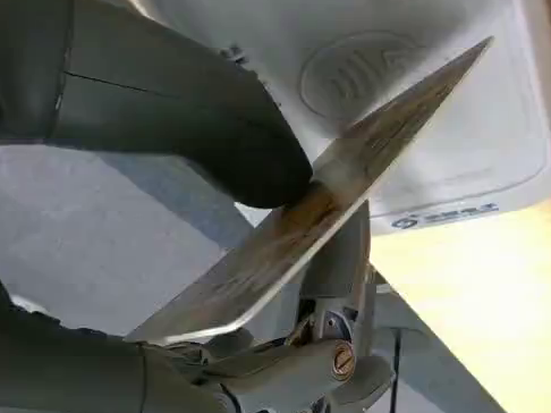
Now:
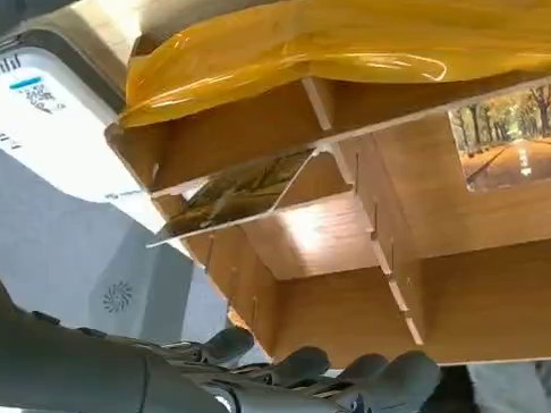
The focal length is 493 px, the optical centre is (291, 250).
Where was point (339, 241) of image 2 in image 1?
out of view
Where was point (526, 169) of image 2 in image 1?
out of view
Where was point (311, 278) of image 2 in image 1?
out of view
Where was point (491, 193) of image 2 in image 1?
out of view
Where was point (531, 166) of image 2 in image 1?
out of view
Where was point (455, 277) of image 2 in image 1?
out of view
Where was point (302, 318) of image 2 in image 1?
out of view
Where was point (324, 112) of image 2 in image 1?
out of view
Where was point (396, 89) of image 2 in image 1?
out of view
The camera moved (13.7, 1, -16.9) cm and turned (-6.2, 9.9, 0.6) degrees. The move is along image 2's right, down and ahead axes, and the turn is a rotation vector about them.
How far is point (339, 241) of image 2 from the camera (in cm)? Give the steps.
Same point in image 1: out of view, so can't triangulate
Estimated depth ≈ 28.8 cm
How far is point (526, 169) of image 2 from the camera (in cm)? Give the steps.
Same point in image 1: out of view, so can't triangulate
Estimated depth ≈ 22.4 cm
